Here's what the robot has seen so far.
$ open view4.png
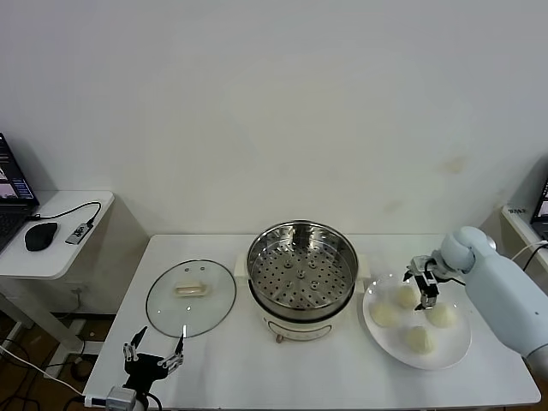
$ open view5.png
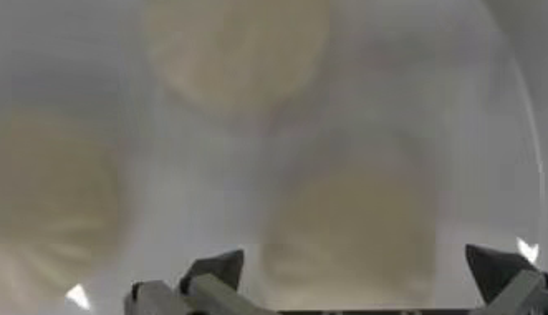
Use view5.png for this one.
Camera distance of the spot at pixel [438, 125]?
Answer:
It's roughly 24.4 cm from the lens.
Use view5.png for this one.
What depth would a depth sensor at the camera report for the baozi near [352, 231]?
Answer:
Roughly 24.8 cm from the viewpoint.
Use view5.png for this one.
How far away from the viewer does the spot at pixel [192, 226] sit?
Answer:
I'd estimate 24.5 cm.
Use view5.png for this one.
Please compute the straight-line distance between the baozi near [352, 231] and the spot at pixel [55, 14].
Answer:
Looks like 15.5 cm.
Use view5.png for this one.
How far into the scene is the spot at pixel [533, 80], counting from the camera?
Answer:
The depth is 25.7 cm.
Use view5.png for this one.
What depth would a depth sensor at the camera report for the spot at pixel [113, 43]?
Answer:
Roughly 23.4 cm.
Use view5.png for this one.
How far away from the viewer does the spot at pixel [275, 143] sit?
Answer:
Looks like 24.4 cm.
